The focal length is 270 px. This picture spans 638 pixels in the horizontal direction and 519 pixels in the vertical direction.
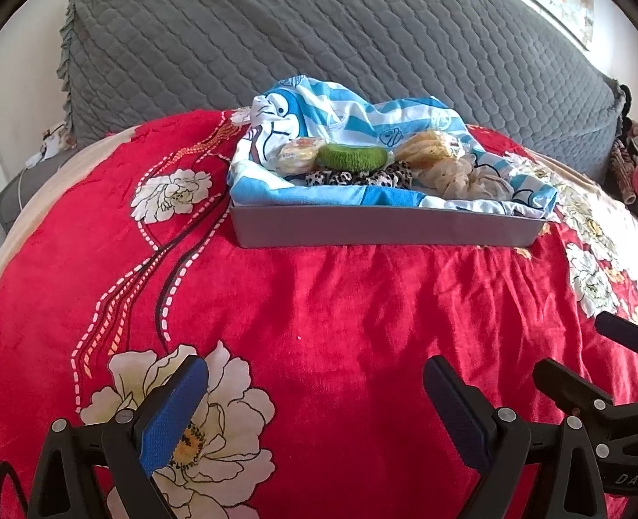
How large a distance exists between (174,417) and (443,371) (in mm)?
102

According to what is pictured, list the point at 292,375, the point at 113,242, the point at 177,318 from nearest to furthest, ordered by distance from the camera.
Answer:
the point at 292,375, the point at 177,318, the point at 113,242

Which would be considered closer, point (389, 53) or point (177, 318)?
point (177, 318)

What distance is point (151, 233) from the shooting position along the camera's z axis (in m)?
0.20

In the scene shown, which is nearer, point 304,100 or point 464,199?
point 464,199

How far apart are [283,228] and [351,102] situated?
0.24m

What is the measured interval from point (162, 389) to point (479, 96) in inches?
32.87

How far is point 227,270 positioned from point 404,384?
13.9 cm

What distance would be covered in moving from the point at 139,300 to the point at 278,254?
10.8 cm

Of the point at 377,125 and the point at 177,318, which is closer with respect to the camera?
the point at 177,318

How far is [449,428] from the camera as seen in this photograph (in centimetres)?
7.6

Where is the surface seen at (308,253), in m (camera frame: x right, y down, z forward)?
(-0.008, -0.005, 0.206)

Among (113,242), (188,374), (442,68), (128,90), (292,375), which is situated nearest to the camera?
(188,374)

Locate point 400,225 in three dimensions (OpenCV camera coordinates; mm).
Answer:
(63, -27, 203)

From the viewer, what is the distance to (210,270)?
185 mm

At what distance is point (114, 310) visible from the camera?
14.6 centimetres

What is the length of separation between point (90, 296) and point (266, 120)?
23.4cm

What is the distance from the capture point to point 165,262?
0.593 feet

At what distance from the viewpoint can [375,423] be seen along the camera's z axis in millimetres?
119

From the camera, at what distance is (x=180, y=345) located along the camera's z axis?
14.6 centimetres

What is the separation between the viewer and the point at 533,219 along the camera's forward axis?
199 mm

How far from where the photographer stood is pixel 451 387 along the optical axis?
0.08 meters

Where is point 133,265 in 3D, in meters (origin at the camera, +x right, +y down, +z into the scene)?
(-0.141, 0.002, 0.173)
